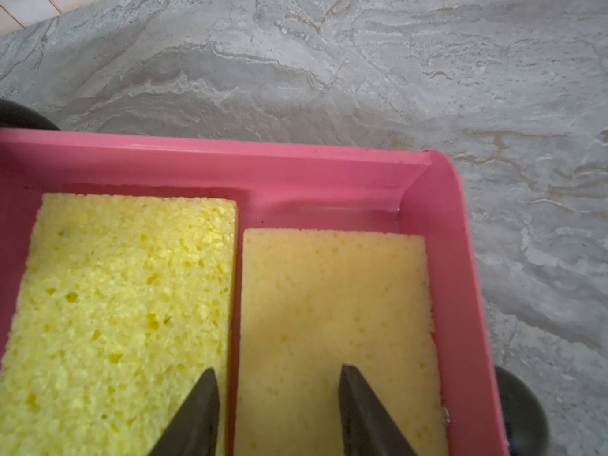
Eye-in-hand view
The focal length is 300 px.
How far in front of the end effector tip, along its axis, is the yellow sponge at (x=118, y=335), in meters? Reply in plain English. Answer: In the pointing direction, the distance still to close between the jaws and the yellow sponge at (x=118, y=335) is 0.012 meters.
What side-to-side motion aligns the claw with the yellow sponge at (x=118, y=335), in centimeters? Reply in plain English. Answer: Seen from the wrist camera, the yellow sponge at (x=118, y=335) is offset from the fingertips by 5.8 centimeters to the left.
